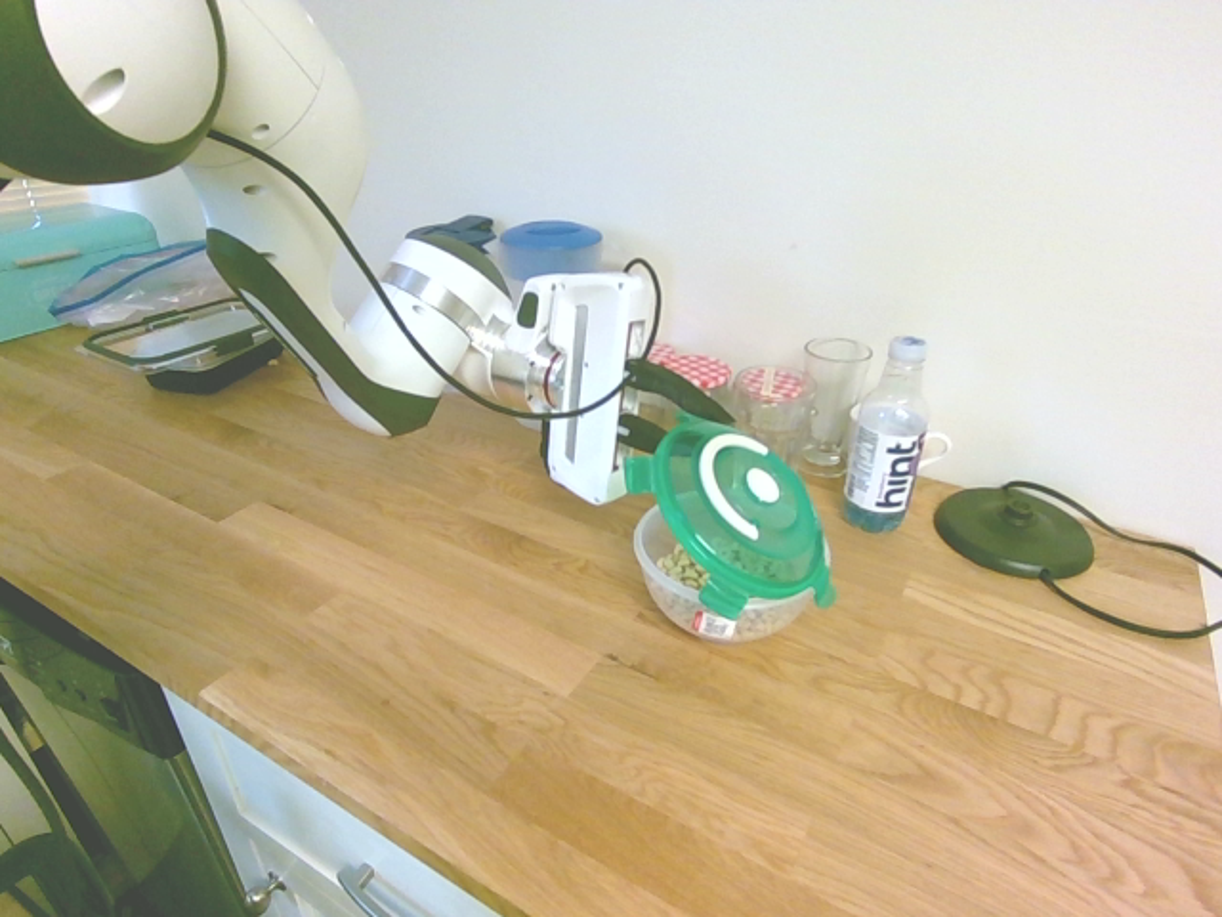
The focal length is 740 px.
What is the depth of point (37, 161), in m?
0.26
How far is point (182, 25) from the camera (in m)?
0.28
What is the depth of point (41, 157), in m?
0.26
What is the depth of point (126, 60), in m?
0.26
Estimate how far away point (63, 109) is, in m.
0.25
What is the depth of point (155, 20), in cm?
26.5
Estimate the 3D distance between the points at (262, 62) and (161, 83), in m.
0.12
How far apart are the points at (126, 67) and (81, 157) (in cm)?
3.6
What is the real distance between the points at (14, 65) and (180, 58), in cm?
6.4
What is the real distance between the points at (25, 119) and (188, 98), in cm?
13.6
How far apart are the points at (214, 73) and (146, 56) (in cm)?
11.0
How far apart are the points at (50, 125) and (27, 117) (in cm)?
0.7
